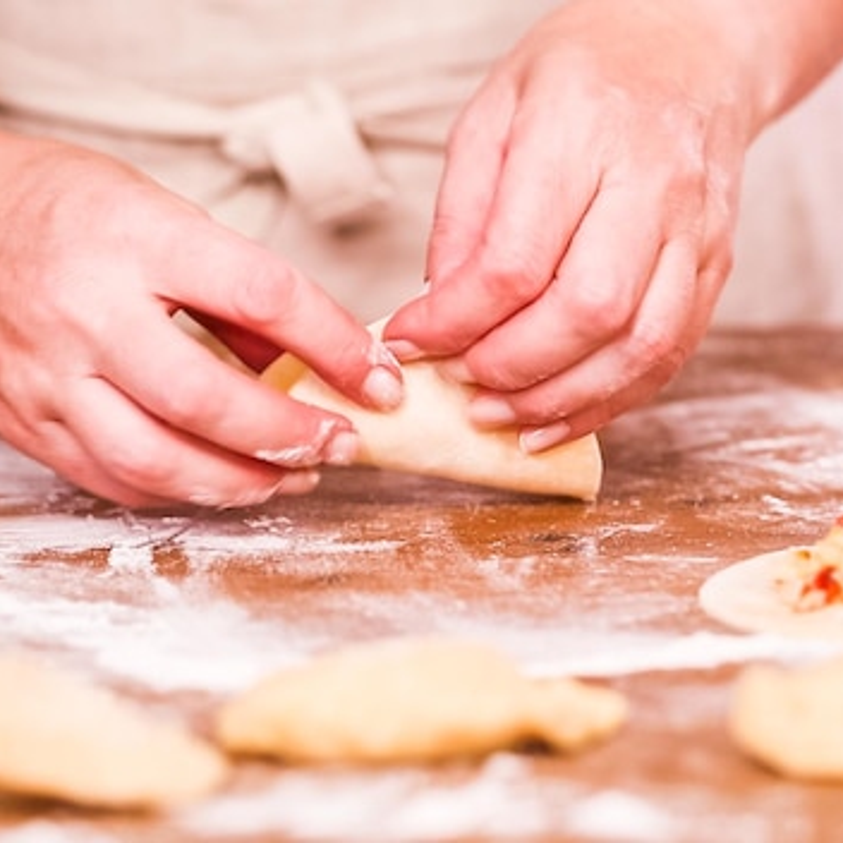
Question: Please report the distance between the lens and the folded dough at x=413, y=705.
Answer: 0.806 m.

Question: How far is it from the folded dough at x=413, y=705 over to the spot at pixel x=302, y=628?
Answer: 0.111 m.

Question: How much more remote from the camera is the spot at pixel x=41, y=5 than the spot at pixel x=302, y=628?
Answer: 0.325 m.

